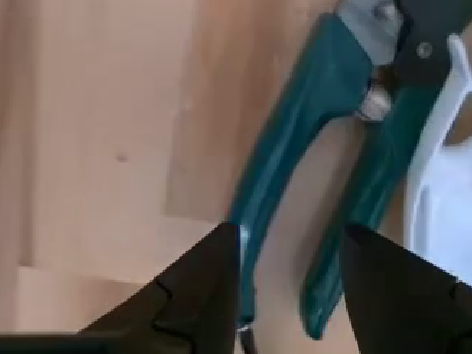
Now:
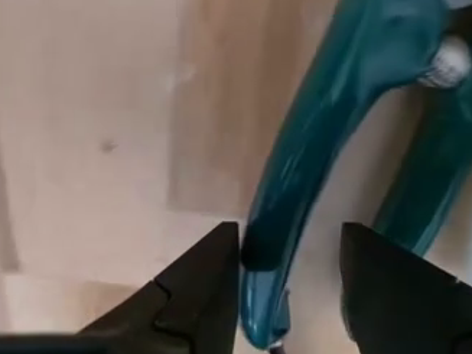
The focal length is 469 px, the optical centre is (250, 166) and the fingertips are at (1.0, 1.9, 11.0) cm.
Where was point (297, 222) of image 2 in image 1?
[260, 227]
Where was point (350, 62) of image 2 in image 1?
[302, 100]
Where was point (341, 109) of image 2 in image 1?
[296, 134]
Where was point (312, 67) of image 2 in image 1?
[277, 104]
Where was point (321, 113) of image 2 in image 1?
[281, 138]
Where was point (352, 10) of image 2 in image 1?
[305, 63]
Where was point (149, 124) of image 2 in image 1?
[154, 142]
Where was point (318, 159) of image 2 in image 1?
[278, 174]
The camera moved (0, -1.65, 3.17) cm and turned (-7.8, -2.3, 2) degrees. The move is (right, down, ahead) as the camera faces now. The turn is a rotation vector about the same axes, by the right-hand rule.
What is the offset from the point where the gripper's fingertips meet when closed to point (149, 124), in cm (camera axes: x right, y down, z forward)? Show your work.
Match in image 1: (154, 142)
Lens distortion: small
With the camera's turn undone = (154, 142) rotated by (7.8, 2.3, -2) degrees = (170, 81)
Shift in y = 81 − 124 = -43 px
Pixels from centre = 81 − 166 = -85 px
Depth = (focal length × move down − pixels from centre × move ahead) / shift = (469 × (-1.65) − (-85) × 3.17) / (-43) = (-773.85 − (-269.45)) / (-43) = -504.4 / (-43) = 11.7 cm
Right of the camera = (x − centre x) × depth / focal length = (149 − 250) × 11.7 / 469 = -2.5 cm
Down from the camera = (y − centre y) × depth / focal length = (124 − 166) × 11.7 / 469 = -1.0 cm
From the fingertips = (right, down, depth) − fingertips = (-2.5, -1.0, 11.7) − (1.0, 1.9, 11.0) = (-3.5, -2.9, 0.7) cm
Between the fingers? no
